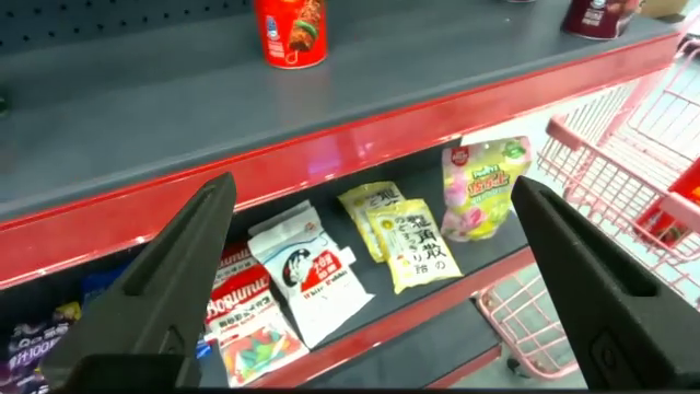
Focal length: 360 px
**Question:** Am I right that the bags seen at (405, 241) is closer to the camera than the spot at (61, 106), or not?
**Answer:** No.

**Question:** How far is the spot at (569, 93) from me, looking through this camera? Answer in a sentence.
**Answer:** The spot at (569, 93) has a depth from the camera of 37.0 centimeters.

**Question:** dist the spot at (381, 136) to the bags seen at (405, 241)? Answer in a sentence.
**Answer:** The straight-line distance between the spot at (381, 136) and the bags seen at (405, 241) is 42.1 centimeters.

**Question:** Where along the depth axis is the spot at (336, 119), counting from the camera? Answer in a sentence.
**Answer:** Measured from the camera, the spot at (336, 119) is 28.4 centimeters away.

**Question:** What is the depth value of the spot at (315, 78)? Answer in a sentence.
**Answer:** Measured from the camera, the spot at (315, 78) is 33.7 centimeters away.

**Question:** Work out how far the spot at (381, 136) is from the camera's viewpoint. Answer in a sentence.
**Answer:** Along the camera's viewing axis, the spot at (381, 136) is 29.6 centimeters out.

